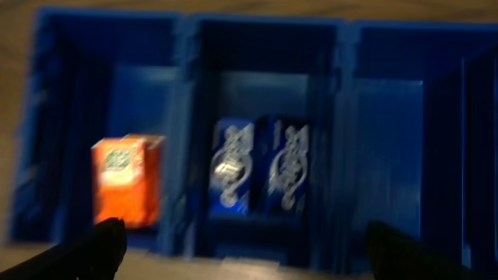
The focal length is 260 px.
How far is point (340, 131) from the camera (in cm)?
14.8
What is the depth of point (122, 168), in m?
0.186
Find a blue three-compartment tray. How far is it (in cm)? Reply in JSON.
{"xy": [138, 72], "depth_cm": 23.3}
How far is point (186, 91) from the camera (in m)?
0.154
